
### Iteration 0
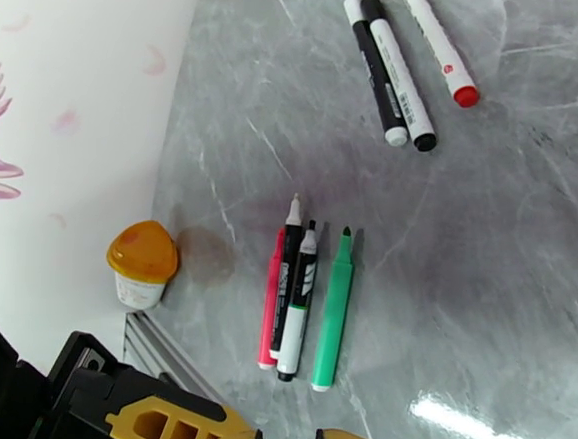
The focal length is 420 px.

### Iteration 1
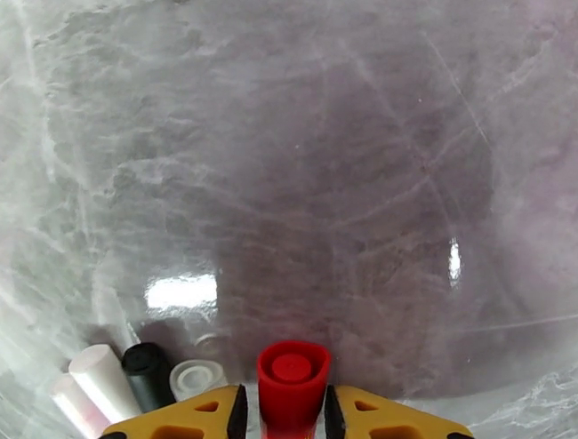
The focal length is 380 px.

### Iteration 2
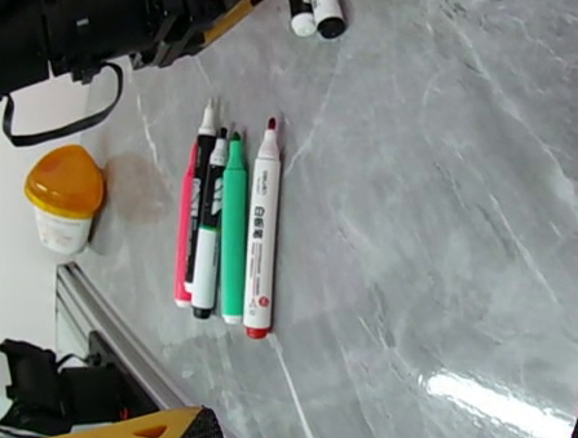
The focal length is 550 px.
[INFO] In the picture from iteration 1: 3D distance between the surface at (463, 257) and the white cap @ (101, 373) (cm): 10
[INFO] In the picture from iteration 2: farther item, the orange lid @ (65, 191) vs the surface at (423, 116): orange lid @ (65, 191)
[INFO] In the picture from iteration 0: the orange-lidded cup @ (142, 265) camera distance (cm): 52
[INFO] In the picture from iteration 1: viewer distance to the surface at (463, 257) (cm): 8
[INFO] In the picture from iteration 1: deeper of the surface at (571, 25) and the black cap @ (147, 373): black cap @ (147, 373)
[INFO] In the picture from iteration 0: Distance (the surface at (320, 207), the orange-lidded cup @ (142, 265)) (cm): 29
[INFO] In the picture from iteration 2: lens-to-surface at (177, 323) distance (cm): 44
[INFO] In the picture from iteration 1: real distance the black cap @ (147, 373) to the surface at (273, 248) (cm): 5
